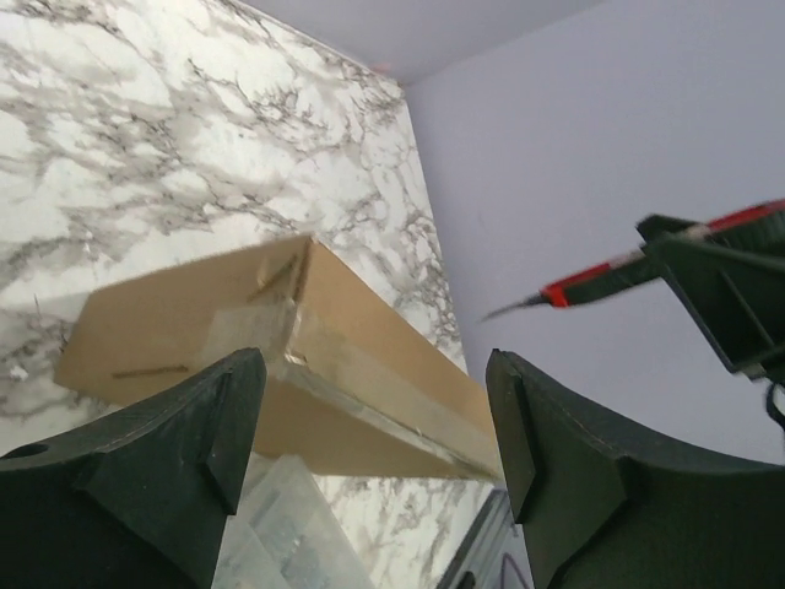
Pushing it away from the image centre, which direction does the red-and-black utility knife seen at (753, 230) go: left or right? Right.
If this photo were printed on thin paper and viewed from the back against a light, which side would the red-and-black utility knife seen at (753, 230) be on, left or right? Left.
